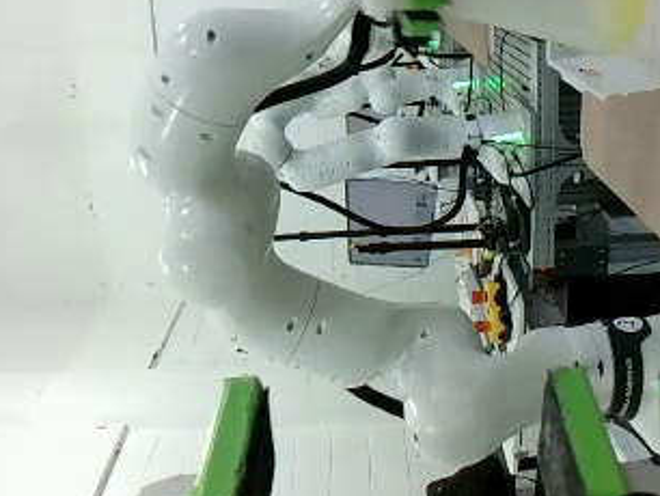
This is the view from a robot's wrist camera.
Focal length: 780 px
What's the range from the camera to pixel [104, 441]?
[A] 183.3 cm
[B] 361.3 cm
[B] 361.3 cm

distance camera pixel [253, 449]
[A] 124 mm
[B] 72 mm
[A] 124 mm

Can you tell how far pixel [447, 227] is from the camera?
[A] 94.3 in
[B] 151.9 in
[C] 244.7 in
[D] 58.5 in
[A] 94.3 in

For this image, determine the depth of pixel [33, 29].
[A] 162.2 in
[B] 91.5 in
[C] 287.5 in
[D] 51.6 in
[A] 162.2 in

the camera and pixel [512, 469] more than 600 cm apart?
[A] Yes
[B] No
[B] No

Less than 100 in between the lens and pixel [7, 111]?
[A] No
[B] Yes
[A] No

